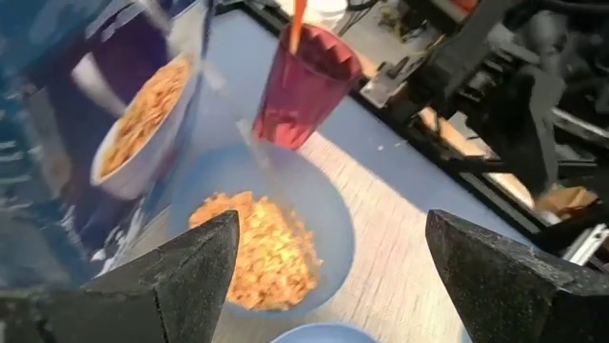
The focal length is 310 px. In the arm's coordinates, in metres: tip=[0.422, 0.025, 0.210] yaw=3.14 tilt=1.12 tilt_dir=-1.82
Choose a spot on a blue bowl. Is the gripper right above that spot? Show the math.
Blue bowl: pixel (328, 214)
Going straight down, the gripper lands: below the picture
Error right in the picture ≈ 0.095 m
Error up in the picture ≈ 0.127 m
Picture right, in the arm's axes = (cos(yaw), sin(yaw)) = (cos(3.14), sin(3.14)) = (-1.000, 0.002)
Picture up, in the arm's axes = (-sin(yaw), cos(yaw)) = (-0.002, -1.000)
Move = error right × picture right + error up × picture up = 0.095 × (-1.000, 0.002) + 0.127 × (-0.002, -1.000) = (-0.095, -0.127) m
New position = tip + move = (0.422, 0.025) + (-0.095, -0.127) = (0.327, -0.102) m
Distance to move = √((-0.095)² + (-0.127)²) = 0.159 m
Lined up (within 0.02 m)? 0.159 ≥ 0.02, so no
